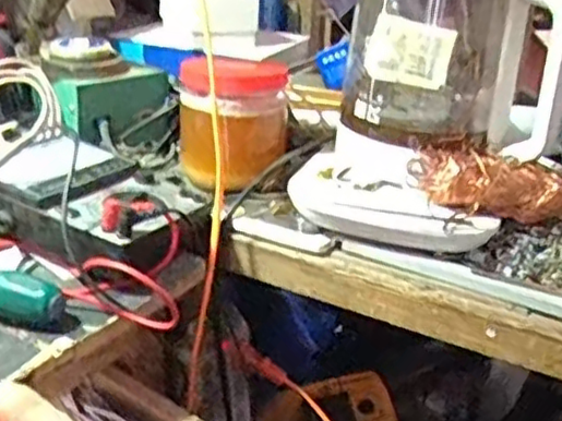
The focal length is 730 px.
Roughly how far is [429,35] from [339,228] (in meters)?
0.29

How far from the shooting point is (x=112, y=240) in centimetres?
50.4

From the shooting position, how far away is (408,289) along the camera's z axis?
20.79 inches

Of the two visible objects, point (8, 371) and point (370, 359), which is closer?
point (8, 371)

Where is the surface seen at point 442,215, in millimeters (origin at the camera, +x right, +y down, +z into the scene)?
(124, 4, 555)

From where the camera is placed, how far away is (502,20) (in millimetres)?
554

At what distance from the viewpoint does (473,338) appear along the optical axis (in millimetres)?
507

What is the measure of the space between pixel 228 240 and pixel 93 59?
0.806ft

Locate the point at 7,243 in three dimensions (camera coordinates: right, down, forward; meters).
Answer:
(-0.202, 0.024, 0.551)

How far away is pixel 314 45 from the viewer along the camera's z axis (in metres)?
1.12

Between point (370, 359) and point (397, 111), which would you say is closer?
point (397, 111)

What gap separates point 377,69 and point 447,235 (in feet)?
1.17

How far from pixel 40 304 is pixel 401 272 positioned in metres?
0.25

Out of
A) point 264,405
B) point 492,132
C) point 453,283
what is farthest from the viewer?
point 264,405

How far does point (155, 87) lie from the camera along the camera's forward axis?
74.1cm

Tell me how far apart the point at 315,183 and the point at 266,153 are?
96mm

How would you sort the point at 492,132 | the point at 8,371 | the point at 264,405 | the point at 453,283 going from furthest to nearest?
the point at 264,405 → the point at 492,132 → the point at 453,283 → the point at 8,371

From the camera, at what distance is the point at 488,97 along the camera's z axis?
0.58 metres

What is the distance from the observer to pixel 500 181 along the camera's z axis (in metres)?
0.53

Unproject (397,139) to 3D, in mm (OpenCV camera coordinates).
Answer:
(95, -58, 588)

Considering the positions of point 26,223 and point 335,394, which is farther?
point 335,394

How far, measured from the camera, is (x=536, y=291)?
50.5cm

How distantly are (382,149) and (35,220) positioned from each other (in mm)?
273
